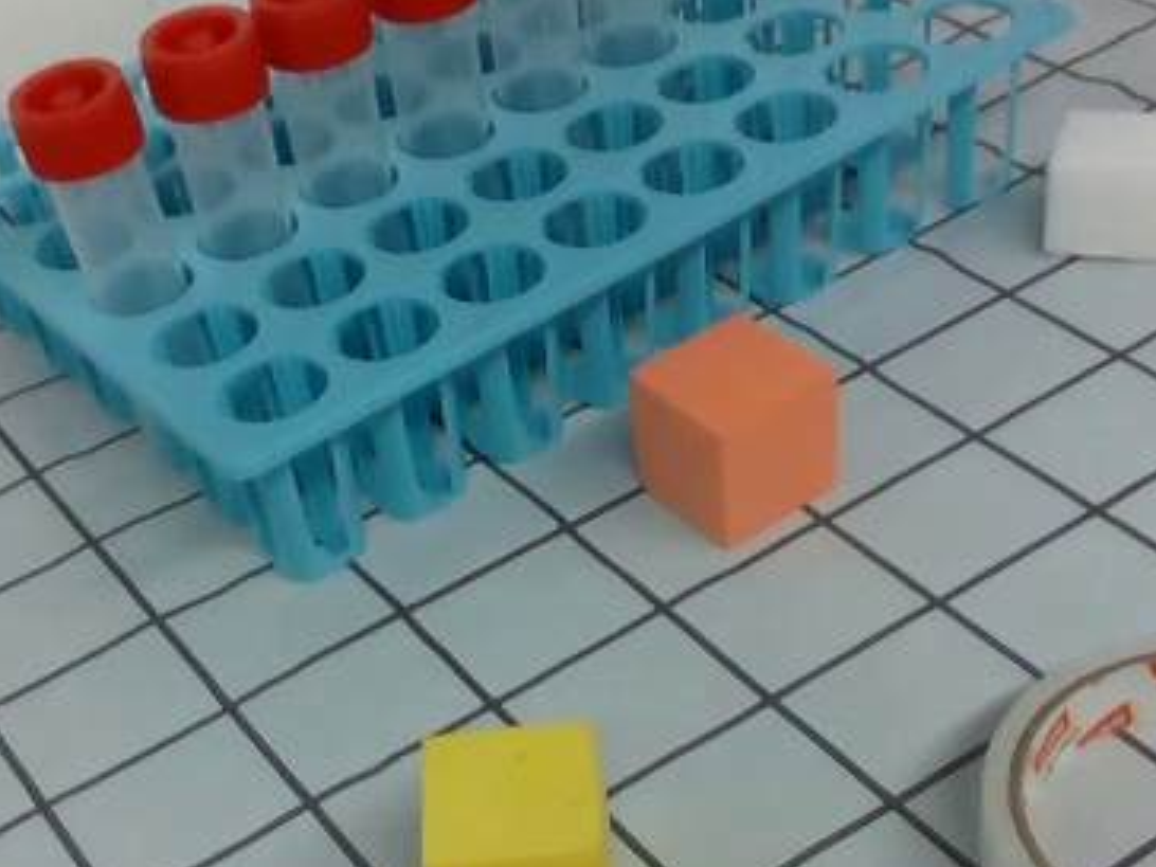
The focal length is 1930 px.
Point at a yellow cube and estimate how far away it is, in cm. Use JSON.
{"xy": [516, 814], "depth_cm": 36.1}
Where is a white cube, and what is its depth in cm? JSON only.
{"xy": [1116, 163], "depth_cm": 51.6}
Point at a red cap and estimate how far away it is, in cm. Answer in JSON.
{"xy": [204, 58], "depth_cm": 45.8}
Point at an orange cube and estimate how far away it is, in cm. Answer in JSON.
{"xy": [735, 408], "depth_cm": 44.6}
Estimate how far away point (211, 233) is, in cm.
49.6
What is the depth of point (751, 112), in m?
0.522
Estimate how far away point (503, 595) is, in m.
0.463
